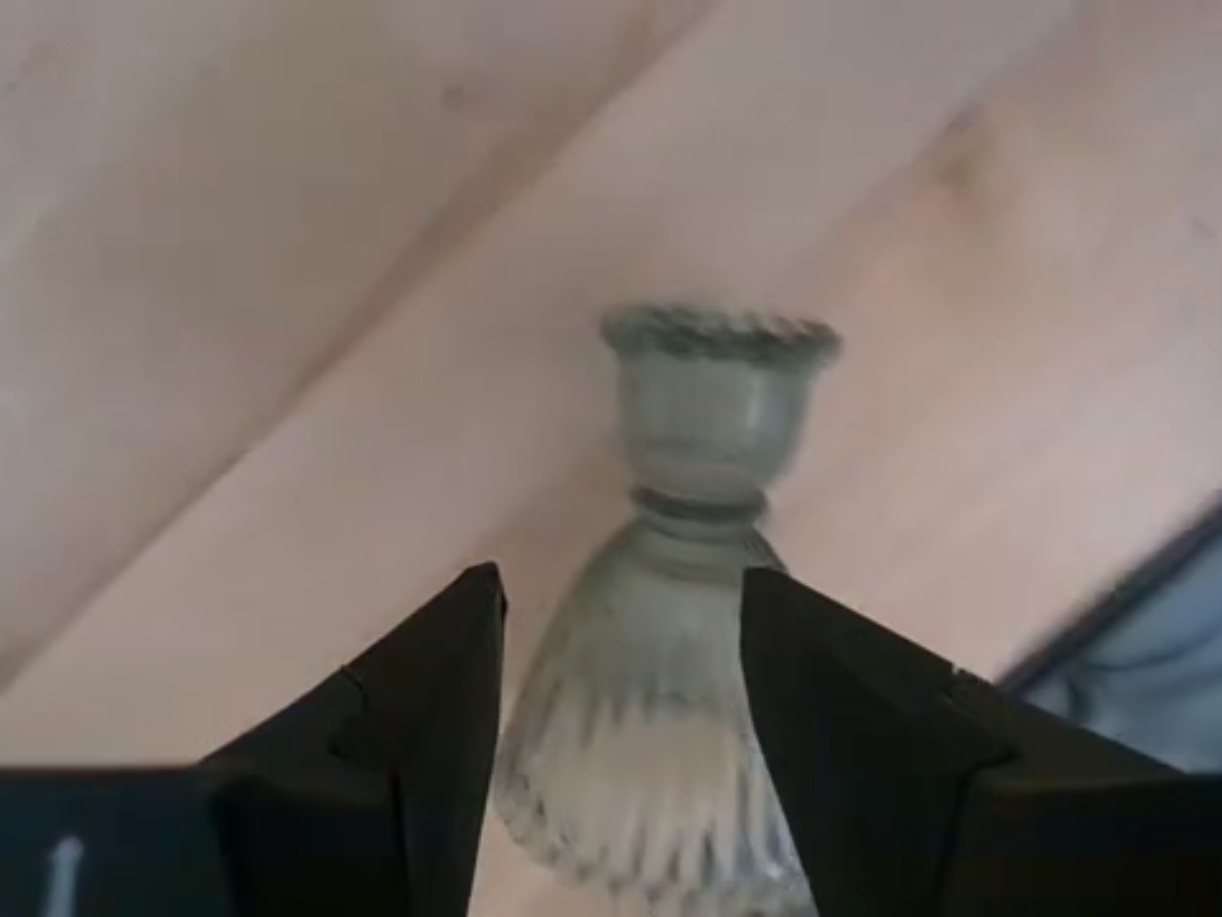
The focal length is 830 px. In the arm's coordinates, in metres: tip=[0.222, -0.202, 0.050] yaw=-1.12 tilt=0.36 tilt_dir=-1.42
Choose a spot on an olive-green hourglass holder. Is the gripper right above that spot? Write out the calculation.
Olive-green hourglass holder: pixel (673, 635)
Spot straight below the gripper: (509, 449)
Offset right in the image ≈ 0.014 m
Offset up in the image ≈ -0.015 m
Image right, in the arm's axes = (cos(yaw), sin(yaw)) = (cos(-1.12), sin(-1.12)) = (0.436, -0.900)
Image up, in the arm's axes = (-sin(yaw), cos(yaw)) = (0.900, 0.436)
Move = offset right × image right + offset up × image up = 0.014 × (0.436, -0.900) + (-0.015) × (0.900, 0.436) = (-0.007, -0.019) m
Goal = tip + move = (0.222, -0.202) + (-0.007, -0.019) = (0.215, -0.221) m
Distance to move = √((-0.007)² + (-0.019)²) = 0.02025 m
Lined up (within 0.02 m)? 0.02025 ≥ 0.02, so no
